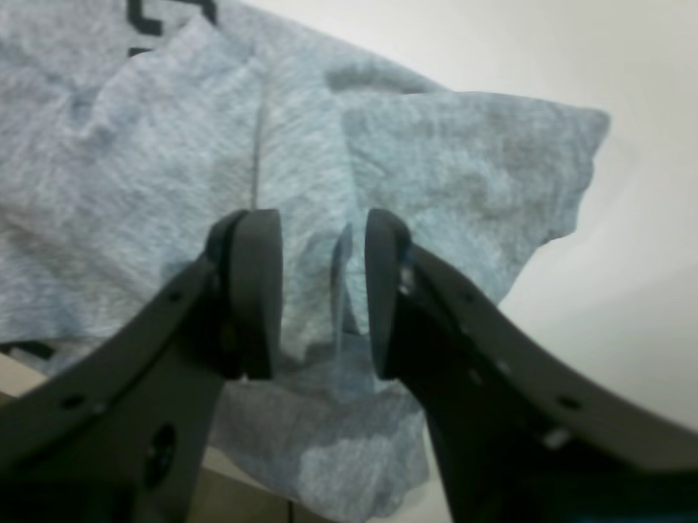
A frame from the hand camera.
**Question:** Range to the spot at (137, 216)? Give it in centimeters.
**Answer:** 14.8 centimeters

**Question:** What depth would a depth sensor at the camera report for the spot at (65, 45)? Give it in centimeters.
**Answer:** 15.1 centimeters

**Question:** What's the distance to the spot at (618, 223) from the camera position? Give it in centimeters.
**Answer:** 21.0 centimeters

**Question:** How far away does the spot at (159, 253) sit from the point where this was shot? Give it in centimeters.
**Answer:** 15.0 centimeters

